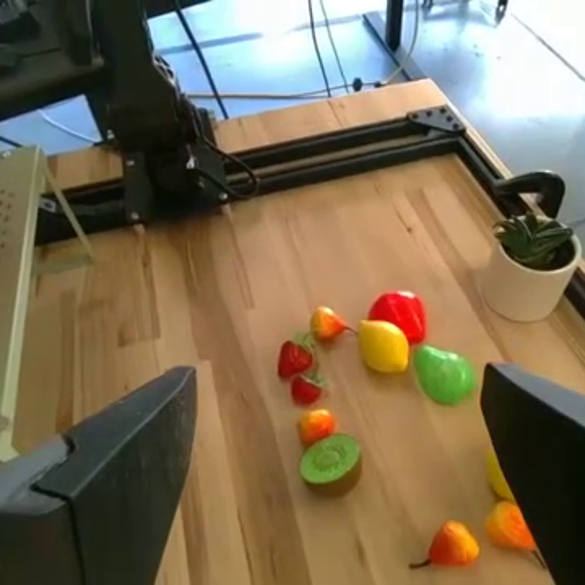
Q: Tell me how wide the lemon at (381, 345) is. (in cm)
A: About 4.5 centimetres.
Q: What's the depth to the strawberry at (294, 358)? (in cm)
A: It's 47.8 centimetres away.
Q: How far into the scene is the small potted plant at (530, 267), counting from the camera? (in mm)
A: About 481 millimetres.
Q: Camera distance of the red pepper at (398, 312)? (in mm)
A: About 502 millimetres.
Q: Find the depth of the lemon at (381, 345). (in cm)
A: Roughly 47.1 centimetres.
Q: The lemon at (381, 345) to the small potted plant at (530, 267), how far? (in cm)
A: 15.6 centimetres
